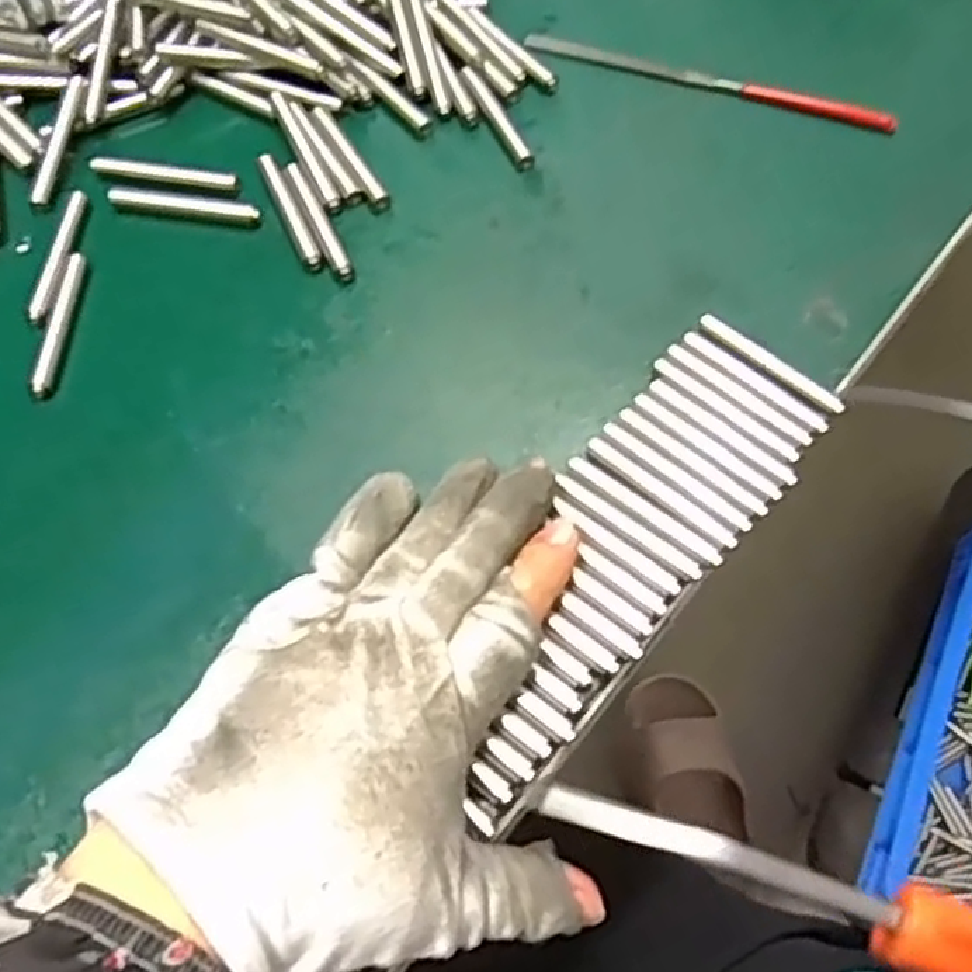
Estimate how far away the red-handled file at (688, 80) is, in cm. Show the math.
Edge pixels: (525, 37), (897, 127)
True size ≈ 16.2 cm
Apparent size = sqrt((897 - 525)^2 + (127 - 37)^2) = 383 px
Focal length ≈ 990 px
Depth = focal length * true size / apparent size = 990 * 16.2 / 383 = 41.9 cm
